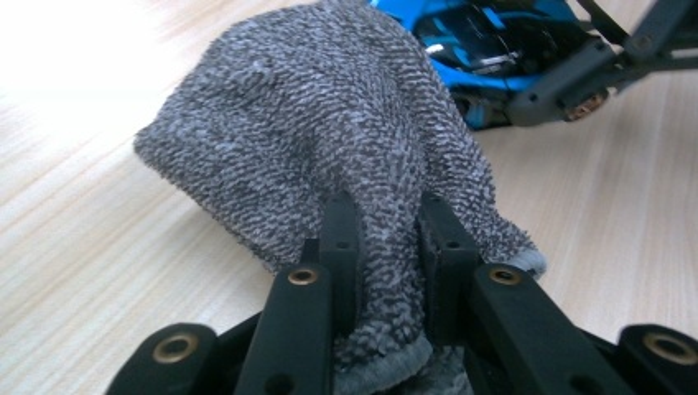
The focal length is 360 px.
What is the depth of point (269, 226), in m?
0.101
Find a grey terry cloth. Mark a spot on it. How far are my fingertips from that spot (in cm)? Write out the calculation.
Where the fingertips would meet: at (379, 221), depth ≈ 11.4 cm
Grey terry cloth: at (308, 114), depth ≈ 10.2 cm
Forward = object depth − fingertip depth = 10.2 − 11.4 = -1.2 cm
Right of the fingertips ≈ -2.1 cm
Down from the fingertips ≈ -3.1 cm
Distance = √(forward² + right² + down²) = √((-1.2)² + (-2.1)² + (-3.1)²) = 3.9 cm
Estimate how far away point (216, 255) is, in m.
0.156
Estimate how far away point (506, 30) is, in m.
0.154
